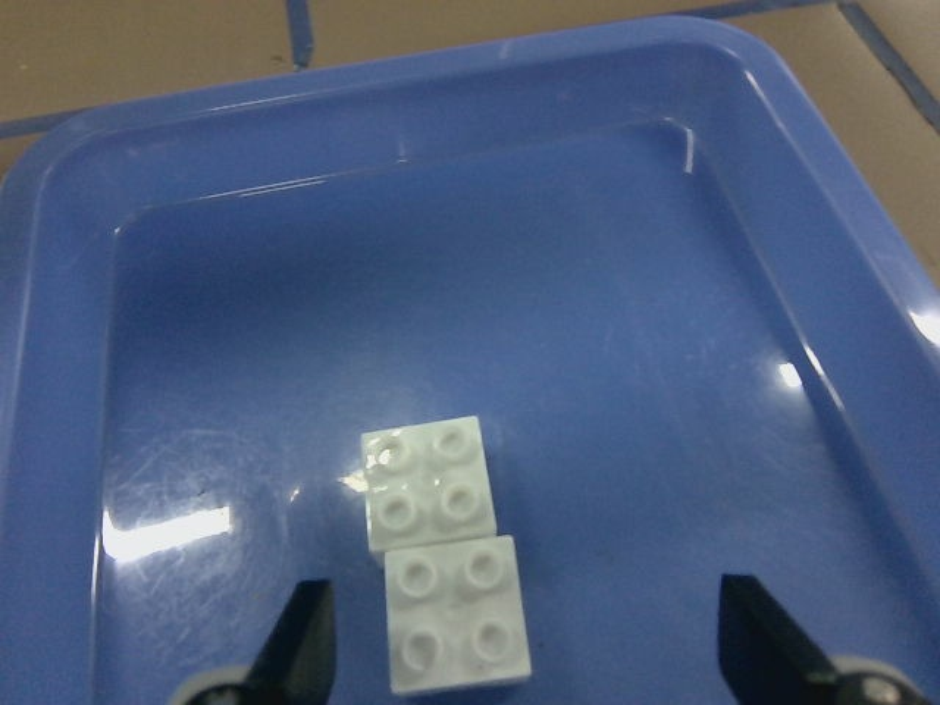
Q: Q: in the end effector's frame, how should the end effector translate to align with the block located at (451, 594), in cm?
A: Left: 1.7cm, up: 0.1cm.
